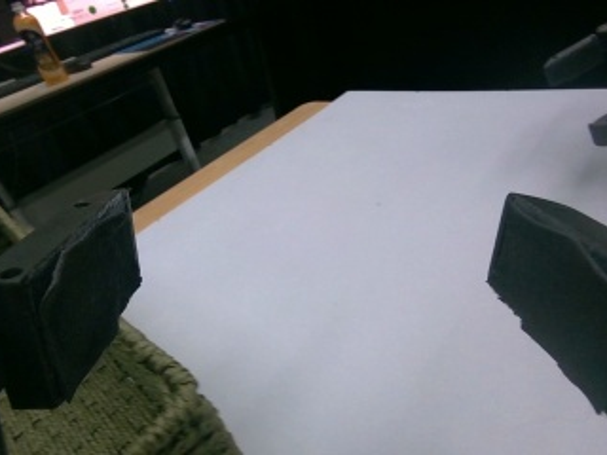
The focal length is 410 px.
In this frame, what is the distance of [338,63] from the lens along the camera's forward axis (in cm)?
134.3

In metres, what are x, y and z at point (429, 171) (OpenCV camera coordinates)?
(0.131, -0.058, 0.436)

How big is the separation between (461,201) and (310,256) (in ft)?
0.481

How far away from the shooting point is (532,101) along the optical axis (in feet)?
1.712

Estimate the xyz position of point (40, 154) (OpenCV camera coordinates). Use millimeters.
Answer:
(-1000, -278, 1512)

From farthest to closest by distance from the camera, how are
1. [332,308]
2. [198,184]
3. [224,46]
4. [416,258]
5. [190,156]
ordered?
[224,46], [190,156], [198,184], [416,258], [332,308]

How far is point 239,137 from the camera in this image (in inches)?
92.28

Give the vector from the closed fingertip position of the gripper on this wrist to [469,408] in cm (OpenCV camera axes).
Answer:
(8.8, 10.1, 11.4)

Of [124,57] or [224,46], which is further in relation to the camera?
[224,46]

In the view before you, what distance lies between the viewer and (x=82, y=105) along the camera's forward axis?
1.567 m

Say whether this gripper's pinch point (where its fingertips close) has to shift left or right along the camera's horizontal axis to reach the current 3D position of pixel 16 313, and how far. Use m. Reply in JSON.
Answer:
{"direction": "left", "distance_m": 0.044}

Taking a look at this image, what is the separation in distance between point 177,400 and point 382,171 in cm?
37.7

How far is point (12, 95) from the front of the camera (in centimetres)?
117.6

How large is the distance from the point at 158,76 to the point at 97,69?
19.99 inches

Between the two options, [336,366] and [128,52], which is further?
[128,52]

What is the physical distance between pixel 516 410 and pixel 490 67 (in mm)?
984

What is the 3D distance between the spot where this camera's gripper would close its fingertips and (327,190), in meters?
0.345

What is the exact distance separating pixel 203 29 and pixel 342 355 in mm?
1277

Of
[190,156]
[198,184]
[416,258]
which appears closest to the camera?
[416,258]

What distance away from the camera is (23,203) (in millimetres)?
1462

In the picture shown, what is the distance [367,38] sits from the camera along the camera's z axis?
1219mm

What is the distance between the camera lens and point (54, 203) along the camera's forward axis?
61.06 inches

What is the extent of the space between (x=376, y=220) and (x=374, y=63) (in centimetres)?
100.1

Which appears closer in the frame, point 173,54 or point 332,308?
point 332,308

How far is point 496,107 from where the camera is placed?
53.2cm

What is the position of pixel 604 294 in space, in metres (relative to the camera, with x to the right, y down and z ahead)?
(0.049, 0.011, 0.068)

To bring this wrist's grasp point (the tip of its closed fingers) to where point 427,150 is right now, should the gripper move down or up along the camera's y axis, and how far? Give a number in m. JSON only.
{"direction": "up", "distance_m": 0.083}
